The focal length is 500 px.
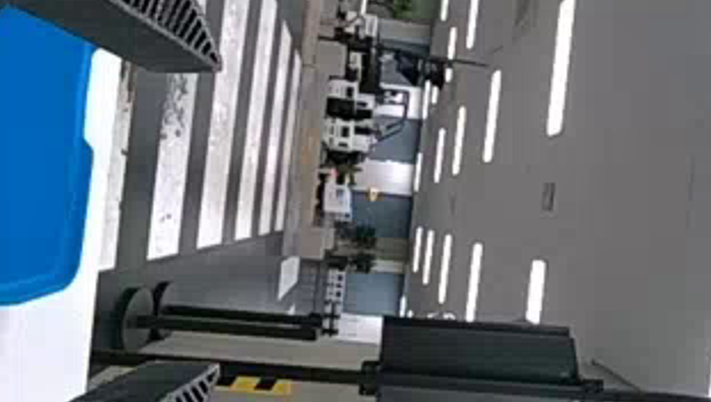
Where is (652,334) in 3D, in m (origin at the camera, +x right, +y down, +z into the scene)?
(1.593, 0.718, 2.479)

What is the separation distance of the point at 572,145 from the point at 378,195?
20.101 ft

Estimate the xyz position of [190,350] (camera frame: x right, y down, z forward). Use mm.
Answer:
(-788, 728, 2455)

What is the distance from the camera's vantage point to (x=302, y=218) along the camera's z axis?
20.613ft

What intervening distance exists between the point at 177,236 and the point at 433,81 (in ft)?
22.556

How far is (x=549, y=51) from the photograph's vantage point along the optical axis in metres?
4.530

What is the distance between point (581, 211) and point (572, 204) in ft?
0.541

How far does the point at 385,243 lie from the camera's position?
9.645m

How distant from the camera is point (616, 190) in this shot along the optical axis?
3.039m

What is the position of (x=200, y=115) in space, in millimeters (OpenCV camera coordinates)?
(-899, -500, 3017)

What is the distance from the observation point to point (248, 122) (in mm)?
4057

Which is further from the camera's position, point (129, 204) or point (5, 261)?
point (129, 204)

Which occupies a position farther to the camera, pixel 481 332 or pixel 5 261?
pixel 481 332

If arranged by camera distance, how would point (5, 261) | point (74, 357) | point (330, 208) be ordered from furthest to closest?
1. point (330, 208)
2. point (74, 357)
3. point (5, 261)

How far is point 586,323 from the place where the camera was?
321.3cm

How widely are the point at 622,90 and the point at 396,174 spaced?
6.760 meters

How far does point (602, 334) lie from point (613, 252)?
533 mm

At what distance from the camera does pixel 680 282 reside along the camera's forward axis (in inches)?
91.01

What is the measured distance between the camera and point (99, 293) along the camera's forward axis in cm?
205.0

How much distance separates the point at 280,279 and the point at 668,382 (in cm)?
451.1

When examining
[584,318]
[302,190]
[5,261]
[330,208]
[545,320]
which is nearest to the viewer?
[5,261]

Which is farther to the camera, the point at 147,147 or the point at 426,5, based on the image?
the point at 426,5

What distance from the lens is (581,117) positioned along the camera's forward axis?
3.686 m
